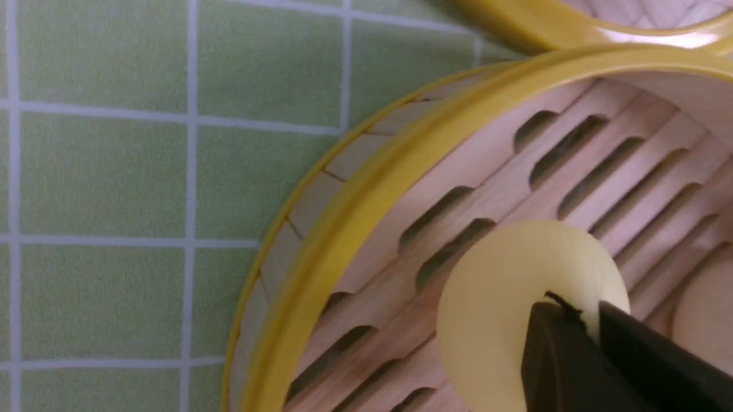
Of the two, the bun at (504,298) and the spot at pixel (315,134), the farther is the spot at pixel (315,134).
The range from the camera to the spot at pixel (141,234) is fifteen centimetres.
The distance of the spot at pixel (141,234) from the bun at (504,298) is about ten centimetres.
The spot at pixel (599,324) lies at roughly ten centimetres from the camera.
